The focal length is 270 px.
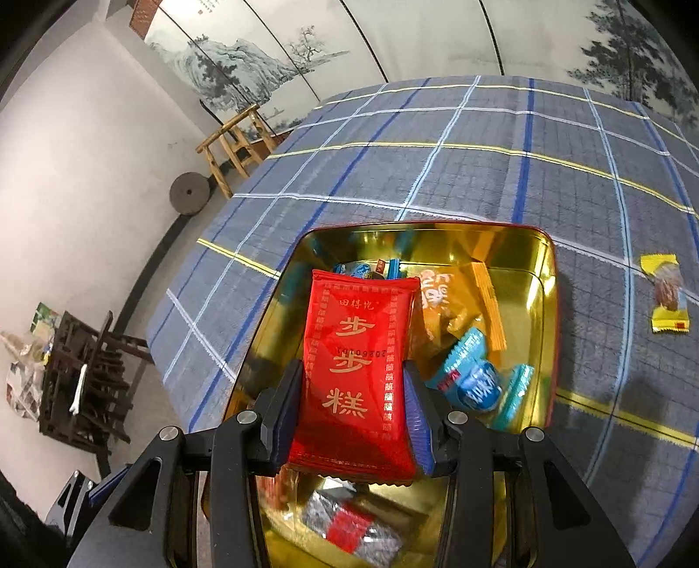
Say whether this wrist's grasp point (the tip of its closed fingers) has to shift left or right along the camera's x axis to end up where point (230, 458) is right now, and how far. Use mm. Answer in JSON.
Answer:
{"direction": "left", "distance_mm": 33}

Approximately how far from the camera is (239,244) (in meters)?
0.348

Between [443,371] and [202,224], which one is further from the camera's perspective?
[202,224]

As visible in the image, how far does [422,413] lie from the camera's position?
0.080 m

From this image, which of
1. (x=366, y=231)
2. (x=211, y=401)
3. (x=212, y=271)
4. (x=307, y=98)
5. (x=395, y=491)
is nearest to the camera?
(x=395, y=491)

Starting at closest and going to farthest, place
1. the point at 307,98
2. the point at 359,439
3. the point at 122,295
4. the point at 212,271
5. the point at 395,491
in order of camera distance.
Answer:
the point at 359,439
the point at 395,491
the point at 212,271
the point at 307,98
the point at 122,295

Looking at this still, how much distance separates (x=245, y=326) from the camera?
10.34 inches

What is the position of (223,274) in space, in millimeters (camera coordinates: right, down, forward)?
(-172, -29, 334)

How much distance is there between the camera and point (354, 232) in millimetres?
192

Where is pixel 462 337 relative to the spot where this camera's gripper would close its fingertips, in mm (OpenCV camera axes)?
(60, -14, 8)

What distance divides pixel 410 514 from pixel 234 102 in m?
2.121

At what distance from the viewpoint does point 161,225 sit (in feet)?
7.762

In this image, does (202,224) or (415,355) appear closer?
(415,355)

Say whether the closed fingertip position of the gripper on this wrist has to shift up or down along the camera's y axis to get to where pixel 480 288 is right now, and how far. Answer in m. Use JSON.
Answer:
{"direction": "up", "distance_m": 0.041}

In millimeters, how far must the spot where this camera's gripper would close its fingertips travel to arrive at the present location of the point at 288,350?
87

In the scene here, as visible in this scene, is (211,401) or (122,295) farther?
(122,295)

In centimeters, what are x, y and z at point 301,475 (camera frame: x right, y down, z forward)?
(-3.4, 12.4, 15.4)

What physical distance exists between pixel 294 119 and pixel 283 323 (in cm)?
169.7

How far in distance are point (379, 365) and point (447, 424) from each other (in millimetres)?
44

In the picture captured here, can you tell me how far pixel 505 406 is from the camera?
12.2cm

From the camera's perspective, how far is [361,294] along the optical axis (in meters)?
0.128

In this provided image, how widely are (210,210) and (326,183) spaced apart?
259.4 cm

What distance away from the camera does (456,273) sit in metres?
0.152

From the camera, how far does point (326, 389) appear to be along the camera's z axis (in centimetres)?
10.6

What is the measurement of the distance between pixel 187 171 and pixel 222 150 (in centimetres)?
49.9

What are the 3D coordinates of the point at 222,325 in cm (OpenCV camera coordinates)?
(-14.7, 3.4, 28.1)

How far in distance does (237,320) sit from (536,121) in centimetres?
43.8
